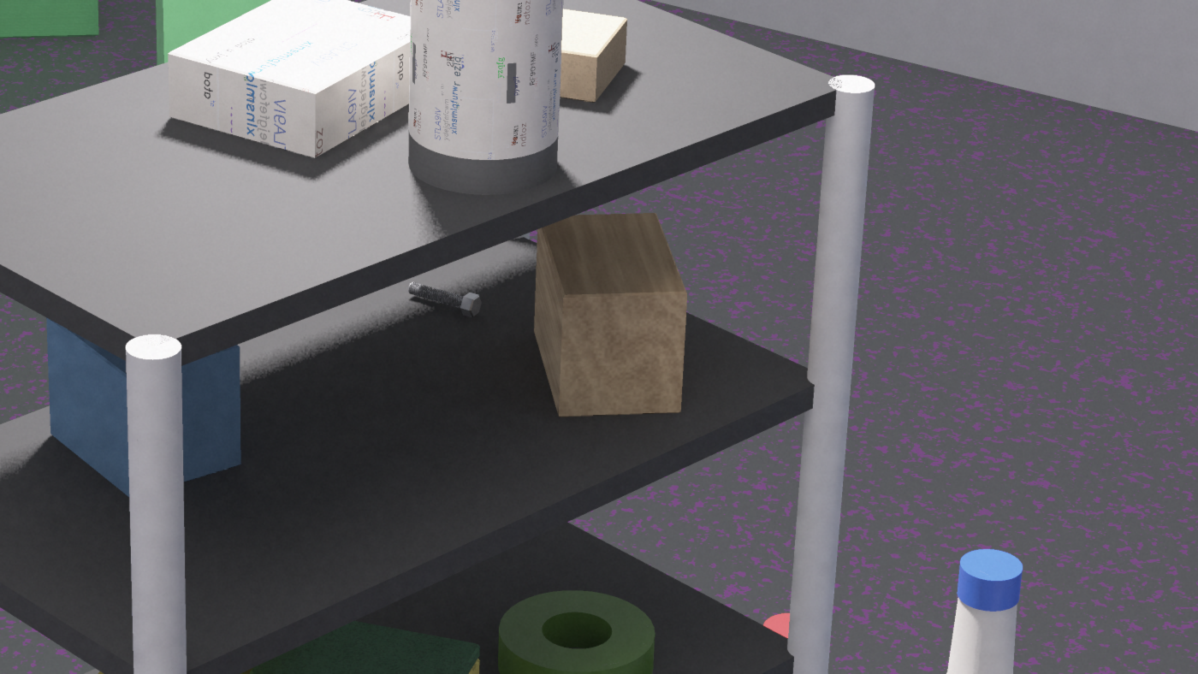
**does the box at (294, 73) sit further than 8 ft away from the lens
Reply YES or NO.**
NO

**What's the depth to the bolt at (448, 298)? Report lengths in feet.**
5.2

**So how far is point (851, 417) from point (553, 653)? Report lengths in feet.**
7.9

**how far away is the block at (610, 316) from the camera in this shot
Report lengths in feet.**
4.9

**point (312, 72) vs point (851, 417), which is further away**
point (851, 417)

